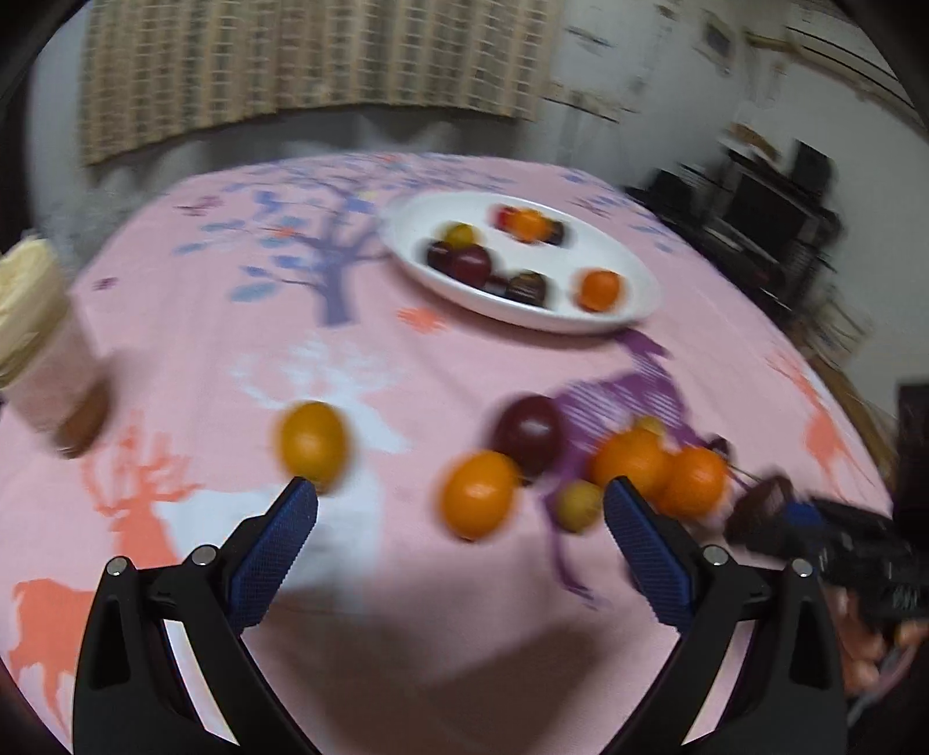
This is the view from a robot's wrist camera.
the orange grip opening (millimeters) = 31
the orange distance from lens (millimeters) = 137
